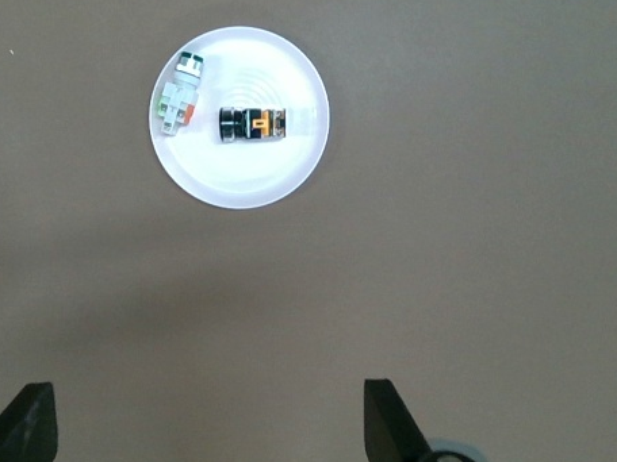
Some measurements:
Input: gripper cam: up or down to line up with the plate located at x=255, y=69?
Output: Up.
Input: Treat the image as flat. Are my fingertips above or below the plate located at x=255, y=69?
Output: Below.
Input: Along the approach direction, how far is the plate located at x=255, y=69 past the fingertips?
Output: 39.6 cm.
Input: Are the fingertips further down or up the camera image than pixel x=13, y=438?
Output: Up.
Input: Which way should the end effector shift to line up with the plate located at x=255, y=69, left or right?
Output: Right.
